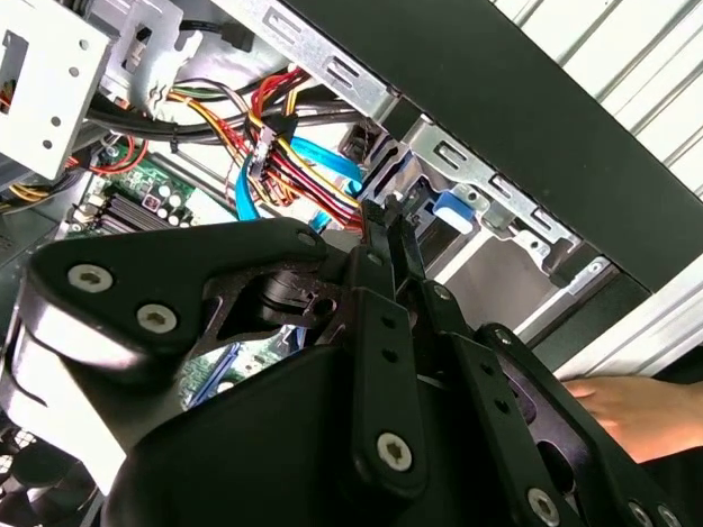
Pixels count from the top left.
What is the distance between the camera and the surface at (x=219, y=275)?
Approx. 8.6 centimetres.

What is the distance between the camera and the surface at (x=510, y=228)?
Approx. 18.5 centimetres.

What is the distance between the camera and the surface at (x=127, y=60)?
Approx. 23.9 centimetres.

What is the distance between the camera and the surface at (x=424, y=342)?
Approx. 11.3 centimetres.

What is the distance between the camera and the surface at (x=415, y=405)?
Approx. 7.5 centimetres.

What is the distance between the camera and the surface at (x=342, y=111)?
Approx. 23.7 centimetres.

